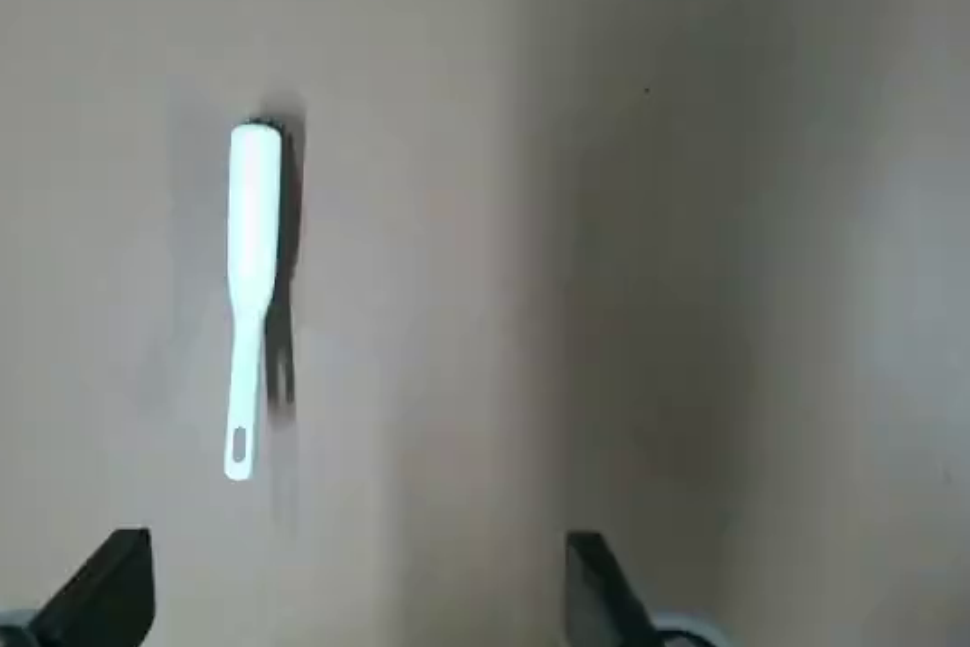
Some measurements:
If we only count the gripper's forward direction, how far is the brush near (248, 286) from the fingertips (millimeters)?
411 mm

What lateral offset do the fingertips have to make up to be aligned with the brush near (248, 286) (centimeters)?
12.1 cm left

